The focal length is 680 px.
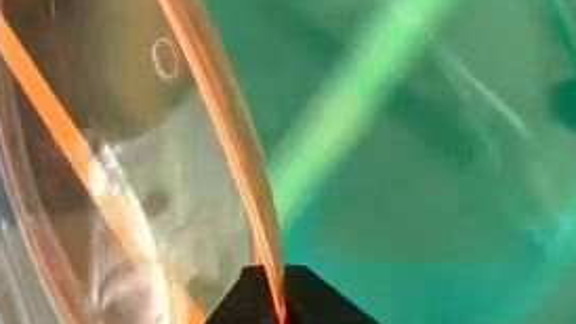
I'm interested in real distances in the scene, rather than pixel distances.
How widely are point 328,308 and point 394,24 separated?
3.77 inches

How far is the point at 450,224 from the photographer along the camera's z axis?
171 mm

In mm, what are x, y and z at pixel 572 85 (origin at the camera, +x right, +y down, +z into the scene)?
(59, -16, 150)

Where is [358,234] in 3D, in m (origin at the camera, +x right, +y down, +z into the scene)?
(0.018, 0.019, 0.184)

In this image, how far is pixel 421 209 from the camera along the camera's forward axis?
0.174 meters

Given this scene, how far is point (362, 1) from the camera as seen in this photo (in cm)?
17.2

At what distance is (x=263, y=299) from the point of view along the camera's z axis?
91 millimetres

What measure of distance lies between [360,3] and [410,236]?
0.060 meters

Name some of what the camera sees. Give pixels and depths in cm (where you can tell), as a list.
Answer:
- green plate (474, 87): 16.1 cm
- orange plate (76, 127)

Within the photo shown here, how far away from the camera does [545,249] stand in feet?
0.530

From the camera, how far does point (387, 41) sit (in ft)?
0.553

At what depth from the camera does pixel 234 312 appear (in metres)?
0.085

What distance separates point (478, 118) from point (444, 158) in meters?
0.013

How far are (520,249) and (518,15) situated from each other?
53 millimetres

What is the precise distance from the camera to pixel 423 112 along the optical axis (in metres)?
0.169
